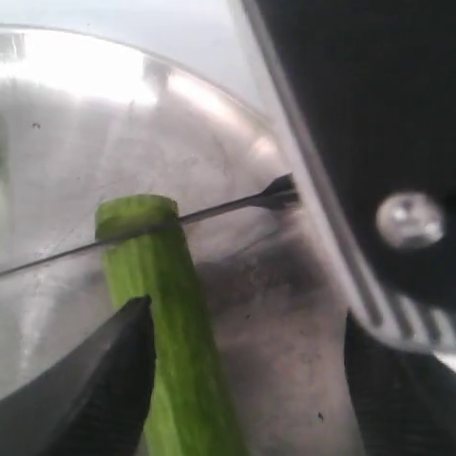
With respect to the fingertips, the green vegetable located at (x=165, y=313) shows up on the left side of the frame.
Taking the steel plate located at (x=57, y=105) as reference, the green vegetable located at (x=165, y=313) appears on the right side in the photo.
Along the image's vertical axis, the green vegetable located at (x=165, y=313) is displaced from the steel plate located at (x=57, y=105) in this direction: down.
